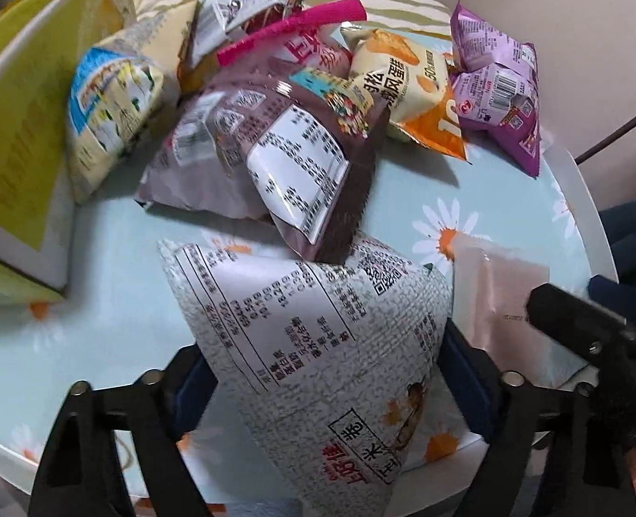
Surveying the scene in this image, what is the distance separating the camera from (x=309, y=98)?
0.337 feet

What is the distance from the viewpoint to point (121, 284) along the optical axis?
0.454ft

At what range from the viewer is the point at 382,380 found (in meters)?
0.080

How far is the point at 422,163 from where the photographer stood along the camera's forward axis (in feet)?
0.610

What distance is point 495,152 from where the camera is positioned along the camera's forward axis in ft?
0.658

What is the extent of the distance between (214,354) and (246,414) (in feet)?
0.066

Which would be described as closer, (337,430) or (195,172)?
(337,430)

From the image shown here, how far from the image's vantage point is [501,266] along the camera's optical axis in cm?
13.5

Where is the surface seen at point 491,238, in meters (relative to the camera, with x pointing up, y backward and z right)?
(0.013, -0.174, 0.120)

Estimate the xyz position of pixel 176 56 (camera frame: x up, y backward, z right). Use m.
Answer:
(0.119, -0.125, -0.088)

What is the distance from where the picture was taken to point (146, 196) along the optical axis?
0.135 meters

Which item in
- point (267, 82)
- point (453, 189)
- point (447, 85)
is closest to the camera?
point (267, 82)

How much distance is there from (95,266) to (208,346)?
12.9 centimetres

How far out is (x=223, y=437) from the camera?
121 mm

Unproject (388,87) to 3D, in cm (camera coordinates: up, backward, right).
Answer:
(9.7, -13.9, 3.9)

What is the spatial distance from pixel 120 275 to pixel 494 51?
291mm

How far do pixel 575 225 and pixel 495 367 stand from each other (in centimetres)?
20.9

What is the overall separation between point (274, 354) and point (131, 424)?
44mm

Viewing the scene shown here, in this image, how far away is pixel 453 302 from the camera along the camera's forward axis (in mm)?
147

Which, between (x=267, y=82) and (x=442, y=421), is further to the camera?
(x=442, y=421)

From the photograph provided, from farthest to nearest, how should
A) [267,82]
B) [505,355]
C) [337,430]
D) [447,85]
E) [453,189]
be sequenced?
[453,189]
[447,85]
[505,355]
[267,82]
[337,430]

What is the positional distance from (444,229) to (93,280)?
22.4 centimetres
